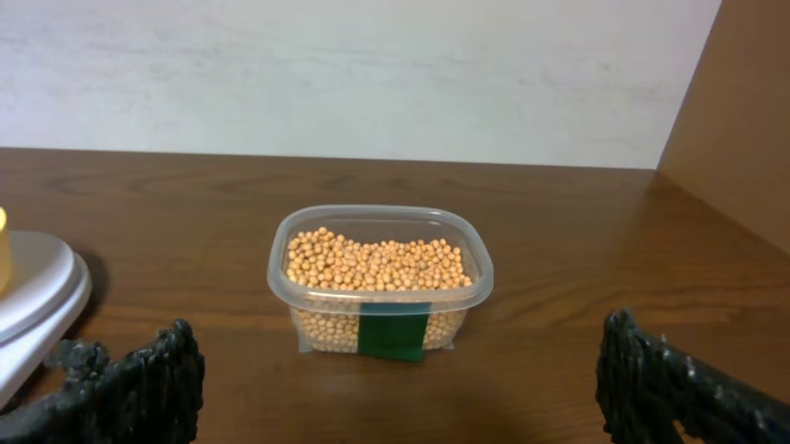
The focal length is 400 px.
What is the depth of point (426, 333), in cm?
28.3
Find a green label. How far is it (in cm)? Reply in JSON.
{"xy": [390, 333], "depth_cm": 27.8}
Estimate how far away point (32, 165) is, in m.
0.530
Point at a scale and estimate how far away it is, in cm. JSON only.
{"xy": [45, 276], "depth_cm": 29.0}
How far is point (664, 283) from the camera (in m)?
0.408
